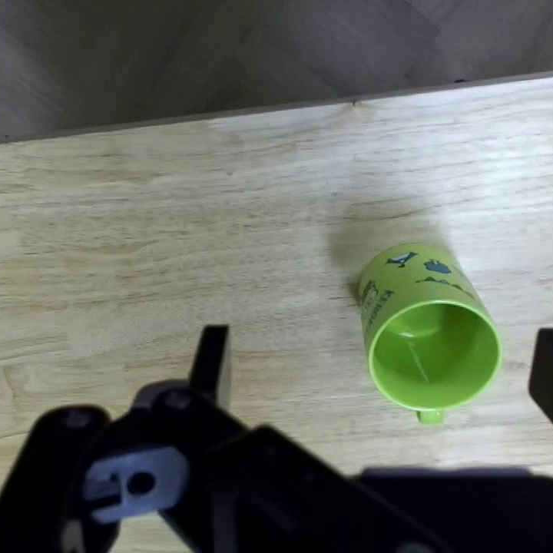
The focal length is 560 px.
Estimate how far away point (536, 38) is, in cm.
98.7
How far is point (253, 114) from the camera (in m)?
0.40
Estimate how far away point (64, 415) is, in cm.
10.7
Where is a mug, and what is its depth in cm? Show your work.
Location: (432, 345)
Edges: (376, 255), (464, 403)
Span in the image = sqrt((464 - 376)^2 + (403 - 255)^2) = 172 px
Physical span ≈ 12.2 cm
Distance = focal length * physical span / span in the image = 560 * 12.2 / 172 = 39.7 cm
